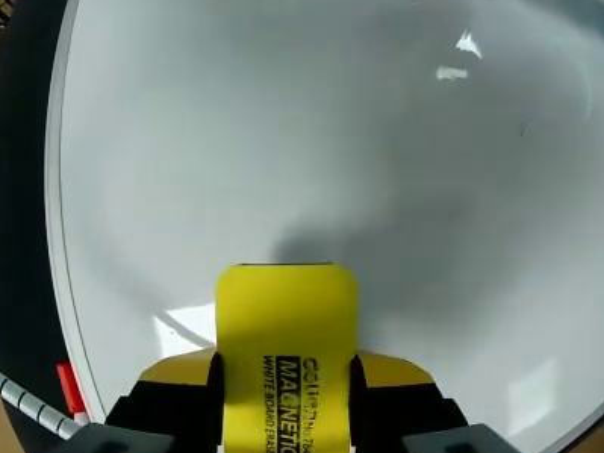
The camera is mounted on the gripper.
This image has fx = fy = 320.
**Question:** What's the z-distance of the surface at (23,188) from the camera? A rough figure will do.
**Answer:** About 18 centimeters.

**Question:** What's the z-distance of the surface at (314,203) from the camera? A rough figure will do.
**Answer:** About 18 centimeters.

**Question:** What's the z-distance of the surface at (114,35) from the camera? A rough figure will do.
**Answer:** About 19 centimeters.

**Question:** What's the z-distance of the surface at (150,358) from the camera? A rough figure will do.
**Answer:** About 16 centimeters.

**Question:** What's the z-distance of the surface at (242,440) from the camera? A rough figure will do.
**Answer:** About 9 centimeters.

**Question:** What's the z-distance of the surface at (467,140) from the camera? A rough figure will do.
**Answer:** About 18 centimeters.

